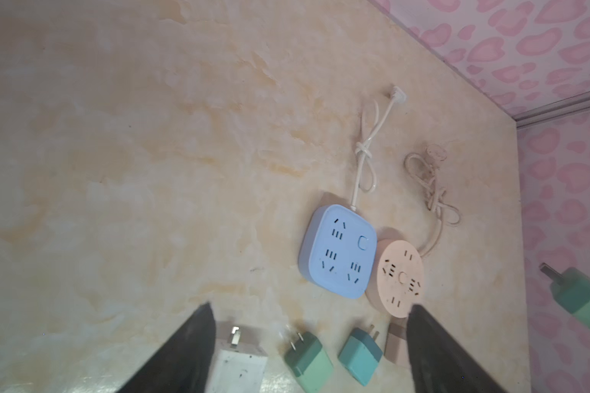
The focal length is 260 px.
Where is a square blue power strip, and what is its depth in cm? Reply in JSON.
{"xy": [339, 241], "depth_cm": 32.8}
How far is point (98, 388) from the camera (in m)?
0.218
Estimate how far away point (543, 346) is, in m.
0.600
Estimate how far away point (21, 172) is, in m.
0.216
